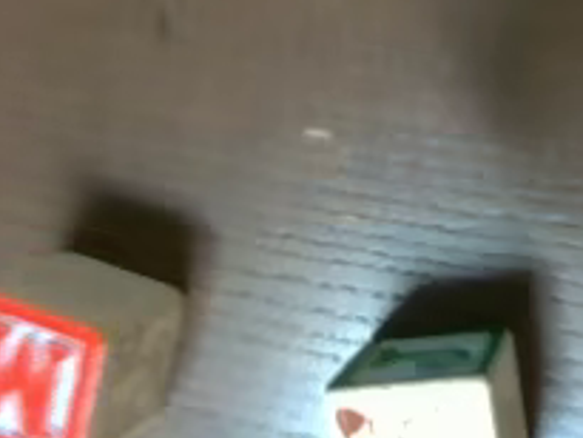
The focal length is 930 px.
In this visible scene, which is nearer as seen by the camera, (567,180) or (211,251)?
(567,180)

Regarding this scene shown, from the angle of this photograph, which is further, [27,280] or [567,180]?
[27,280]

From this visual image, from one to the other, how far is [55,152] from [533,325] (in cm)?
10.5

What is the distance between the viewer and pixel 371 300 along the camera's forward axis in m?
0.19

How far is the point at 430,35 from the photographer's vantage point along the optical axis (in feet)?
0.57

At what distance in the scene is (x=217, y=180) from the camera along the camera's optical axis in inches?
7.68

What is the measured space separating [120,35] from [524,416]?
0.365ft

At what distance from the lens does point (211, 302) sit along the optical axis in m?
0.20

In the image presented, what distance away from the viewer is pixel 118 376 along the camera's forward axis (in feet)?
0.60

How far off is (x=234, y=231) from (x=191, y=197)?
0.01 meters

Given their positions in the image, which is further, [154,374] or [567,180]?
[154,374]

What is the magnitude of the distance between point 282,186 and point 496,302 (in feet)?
0.16

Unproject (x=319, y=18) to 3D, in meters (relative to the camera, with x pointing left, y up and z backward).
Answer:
(-0.006, 0.039, -0.182)

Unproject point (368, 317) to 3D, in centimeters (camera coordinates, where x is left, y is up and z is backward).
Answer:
(-1.6, -2.0, -18.8)

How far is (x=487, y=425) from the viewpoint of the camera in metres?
0.15

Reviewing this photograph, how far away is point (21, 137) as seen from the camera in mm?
210

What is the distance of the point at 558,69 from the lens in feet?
0.54

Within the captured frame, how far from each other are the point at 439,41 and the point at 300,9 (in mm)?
28

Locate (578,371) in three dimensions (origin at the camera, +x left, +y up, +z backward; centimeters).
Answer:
(-5.5, -3.0, -17.3)

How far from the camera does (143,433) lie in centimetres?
21.1

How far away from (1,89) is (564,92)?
0.384 ft
